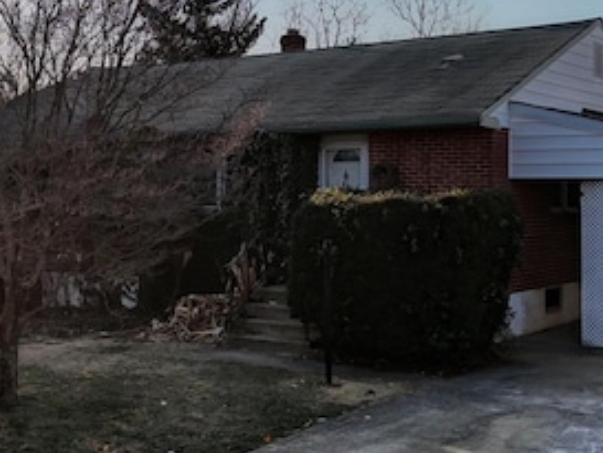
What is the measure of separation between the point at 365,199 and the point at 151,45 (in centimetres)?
326

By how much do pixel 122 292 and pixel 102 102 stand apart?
23.9ft

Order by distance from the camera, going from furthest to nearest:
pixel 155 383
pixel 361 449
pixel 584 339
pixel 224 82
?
pixel 224 82
pixel 584 339
pixel 155 383
pixel 361 449

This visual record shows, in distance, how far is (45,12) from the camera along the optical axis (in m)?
7.84

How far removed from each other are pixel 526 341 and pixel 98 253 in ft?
21.1

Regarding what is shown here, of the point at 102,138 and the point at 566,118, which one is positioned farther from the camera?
the point at 566,118

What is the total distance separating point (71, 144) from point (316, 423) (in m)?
3.19

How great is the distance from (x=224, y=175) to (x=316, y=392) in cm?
572

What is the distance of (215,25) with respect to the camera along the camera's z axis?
19.3 metres

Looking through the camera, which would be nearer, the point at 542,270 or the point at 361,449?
the point at 361,449

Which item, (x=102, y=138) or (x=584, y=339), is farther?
(x=584, y=339)

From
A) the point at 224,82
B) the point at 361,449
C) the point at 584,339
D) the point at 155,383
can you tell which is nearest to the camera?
the point at 361,449

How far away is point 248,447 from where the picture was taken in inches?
279

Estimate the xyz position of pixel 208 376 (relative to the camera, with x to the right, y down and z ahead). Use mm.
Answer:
(-1009, 1623, 9807)

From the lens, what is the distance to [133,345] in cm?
1206

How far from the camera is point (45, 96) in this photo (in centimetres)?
803

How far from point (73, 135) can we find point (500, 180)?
6778 mm

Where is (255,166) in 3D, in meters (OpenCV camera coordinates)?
(-0.72, -0.93, 13.89)

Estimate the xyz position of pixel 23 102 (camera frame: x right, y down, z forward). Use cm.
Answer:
(-251, -112, 800)

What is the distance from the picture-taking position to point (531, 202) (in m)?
13.3

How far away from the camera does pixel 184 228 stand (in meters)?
11.7

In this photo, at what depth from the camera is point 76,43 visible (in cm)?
791

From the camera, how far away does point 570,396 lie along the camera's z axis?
8922 mm
